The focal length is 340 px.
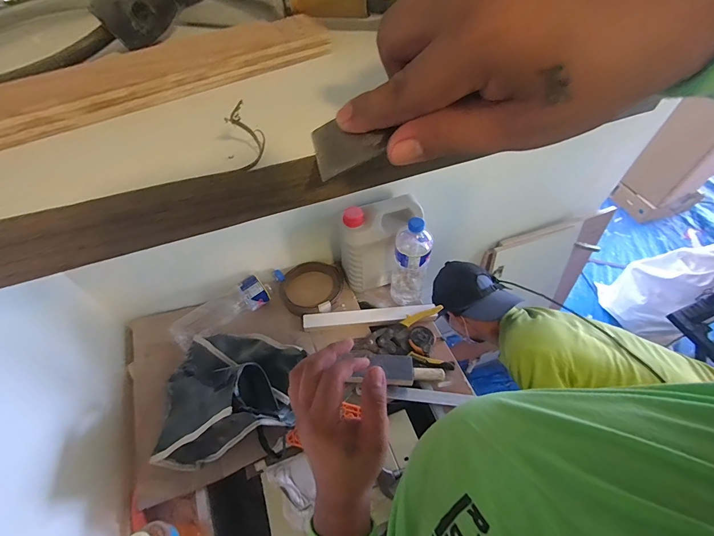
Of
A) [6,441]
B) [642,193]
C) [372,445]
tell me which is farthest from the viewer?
[642,193]

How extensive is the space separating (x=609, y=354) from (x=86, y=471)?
1023 mm

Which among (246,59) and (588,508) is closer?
(588,508)

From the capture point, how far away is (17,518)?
441 mm

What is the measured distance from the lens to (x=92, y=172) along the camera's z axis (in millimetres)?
193

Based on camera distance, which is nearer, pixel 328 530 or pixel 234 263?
pixel 328 530

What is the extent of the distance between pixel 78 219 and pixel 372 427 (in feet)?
0.844

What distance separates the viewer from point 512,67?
0.401 feet

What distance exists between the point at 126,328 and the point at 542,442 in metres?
0.884

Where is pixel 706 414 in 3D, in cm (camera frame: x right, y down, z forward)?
(21.4, 9.0, 20.9)

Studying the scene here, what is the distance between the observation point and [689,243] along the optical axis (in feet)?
6.920

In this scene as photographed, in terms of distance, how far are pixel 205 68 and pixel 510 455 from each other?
1.214 feet

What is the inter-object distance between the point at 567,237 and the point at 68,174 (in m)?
1.441

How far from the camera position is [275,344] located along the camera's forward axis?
682 mm

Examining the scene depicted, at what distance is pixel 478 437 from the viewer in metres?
0.331

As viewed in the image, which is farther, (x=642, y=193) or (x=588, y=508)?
(x=642, y=193)

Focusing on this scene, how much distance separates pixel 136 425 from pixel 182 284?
31.7 cm

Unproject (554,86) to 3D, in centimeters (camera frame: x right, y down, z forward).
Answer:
(7.0, -6.5, 12.2)

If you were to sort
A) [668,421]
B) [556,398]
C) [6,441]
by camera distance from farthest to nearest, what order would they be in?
[6,441]
[556,398]
[668,421]

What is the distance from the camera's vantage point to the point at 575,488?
0.213 metres

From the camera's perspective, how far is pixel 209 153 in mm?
198

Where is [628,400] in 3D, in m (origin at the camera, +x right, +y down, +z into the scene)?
(0.207, 0.101, 0.262)

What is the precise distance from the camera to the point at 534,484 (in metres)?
0.234
